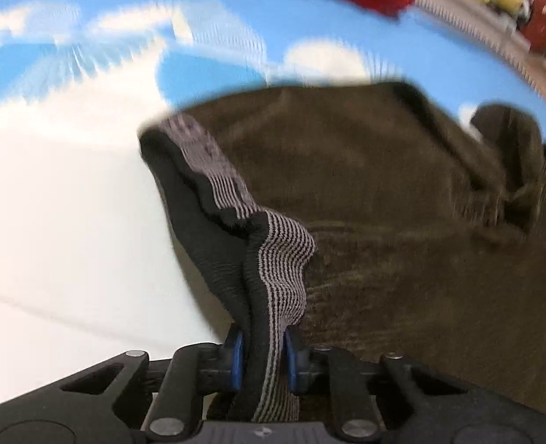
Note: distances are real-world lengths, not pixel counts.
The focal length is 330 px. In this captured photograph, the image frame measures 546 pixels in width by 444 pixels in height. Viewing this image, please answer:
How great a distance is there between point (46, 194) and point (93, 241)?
63 mm

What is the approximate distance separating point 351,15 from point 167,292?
0.605 m

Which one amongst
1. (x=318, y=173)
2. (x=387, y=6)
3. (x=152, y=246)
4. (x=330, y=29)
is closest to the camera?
(x=152, y=246)

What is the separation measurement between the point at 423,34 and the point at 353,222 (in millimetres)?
640

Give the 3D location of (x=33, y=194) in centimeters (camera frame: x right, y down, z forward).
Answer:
(-18.7, -2.6, 20.9)

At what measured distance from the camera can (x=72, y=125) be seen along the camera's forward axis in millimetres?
253

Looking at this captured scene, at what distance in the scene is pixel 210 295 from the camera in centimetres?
20.6

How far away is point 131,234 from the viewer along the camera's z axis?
0.705ft

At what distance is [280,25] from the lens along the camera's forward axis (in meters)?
0.434

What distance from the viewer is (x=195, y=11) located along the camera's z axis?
413mm

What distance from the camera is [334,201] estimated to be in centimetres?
25.1

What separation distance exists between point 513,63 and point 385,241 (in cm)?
112.8

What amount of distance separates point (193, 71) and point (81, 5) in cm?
31.2

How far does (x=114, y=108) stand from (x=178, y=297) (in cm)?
19.5

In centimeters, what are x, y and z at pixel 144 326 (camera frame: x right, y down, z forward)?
(-7.9, 6.3, 18.4)

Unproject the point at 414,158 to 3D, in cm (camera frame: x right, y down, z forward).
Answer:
(13.9, -6.4, 30.4)

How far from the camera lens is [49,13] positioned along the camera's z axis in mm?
369

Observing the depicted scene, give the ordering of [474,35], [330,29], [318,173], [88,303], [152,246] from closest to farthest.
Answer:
[88,303]
[152,246]
[318,173]
[330,29]
[474,35]

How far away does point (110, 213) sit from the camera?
0.219m

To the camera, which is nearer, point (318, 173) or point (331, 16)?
point (318, 173)

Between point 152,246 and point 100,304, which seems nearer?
point 100,304

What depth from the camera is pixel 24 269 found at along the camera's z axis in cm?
17.9

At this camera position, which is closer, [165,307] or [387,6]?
[165,307]
